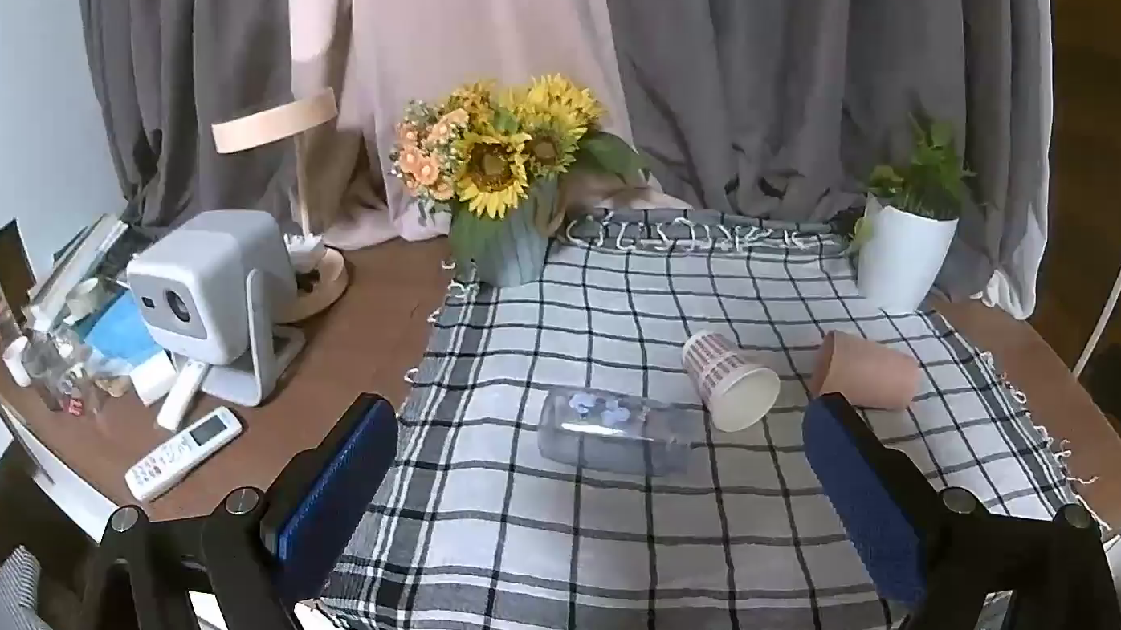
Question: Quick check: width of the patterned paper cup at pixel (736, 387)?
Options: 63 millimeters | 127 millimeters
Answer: 63 millimeters

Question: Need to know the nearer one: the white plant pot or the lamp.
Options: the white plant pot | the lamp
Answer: the lamp

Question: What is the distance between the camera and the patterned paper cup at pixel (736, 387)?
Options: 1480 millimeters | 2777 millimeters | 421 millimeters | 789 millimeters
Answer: 421 millimeters

